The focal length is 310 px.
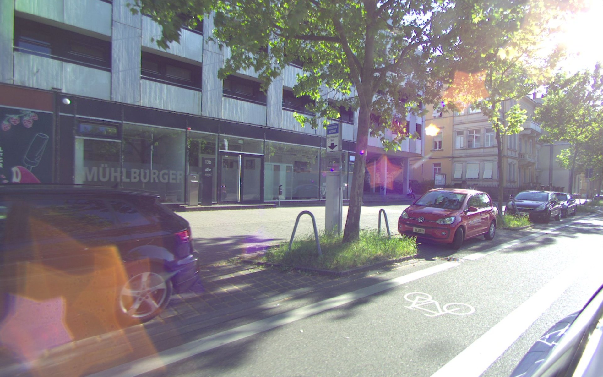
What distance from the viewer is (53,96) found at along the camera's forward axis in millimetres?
10319

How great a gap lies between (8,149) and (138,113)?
13.1 feet

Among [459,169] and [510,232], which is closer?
[510,232]

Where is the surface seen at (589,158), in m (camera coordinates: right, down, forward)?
(28.84, -2.49, 30.83)

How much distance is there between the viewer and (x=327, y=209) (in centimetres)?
825

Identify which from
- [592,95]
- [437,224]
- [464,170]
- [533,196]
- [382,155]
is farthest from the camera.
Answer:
[464,170]

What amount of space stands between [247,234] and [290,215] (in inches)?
178

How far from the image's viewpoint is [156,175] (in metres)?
12.5

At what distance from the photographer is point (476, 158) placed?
38491 millimetres

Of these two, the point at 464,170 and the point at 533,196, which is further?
the point at 464,170

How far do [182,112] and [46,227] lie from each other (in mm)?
10783

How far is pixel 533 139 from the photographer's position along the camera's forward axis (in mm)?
47613

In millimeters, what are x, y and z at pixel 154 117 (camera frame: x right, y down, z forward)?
(-5686, -2582, 12382)

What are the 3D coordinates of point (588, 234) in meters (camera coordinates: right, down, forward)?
(9.87, 1.60, 10.56)

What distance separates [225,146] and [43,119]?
7169 millimetres

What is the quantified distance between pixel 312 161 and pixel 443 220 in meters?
15.8

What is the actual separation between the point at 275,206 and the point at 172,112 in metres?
6.14

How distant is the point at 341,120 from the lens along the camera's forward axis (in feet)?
26.6

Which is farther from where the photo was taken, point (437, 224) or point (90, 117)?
point (90, 117)

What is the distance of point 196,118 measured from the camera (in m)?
13.5

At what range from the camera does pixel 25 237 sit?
2.81 metres

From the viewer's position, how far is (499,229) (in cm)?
1122

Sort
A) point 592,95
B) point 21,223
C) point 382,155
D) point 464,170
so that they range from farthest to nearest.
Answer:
point 464,170 > point 382,155 > point 592,95 > point 21,223
